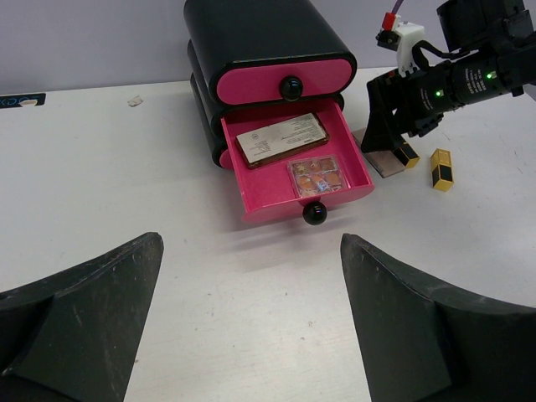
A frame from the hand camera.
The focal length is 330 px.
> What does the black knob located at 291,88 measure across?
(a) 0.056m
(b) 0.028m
(b) 0.028m
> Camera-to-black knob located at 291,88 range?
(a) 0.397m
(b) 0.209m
(a) 0.397m
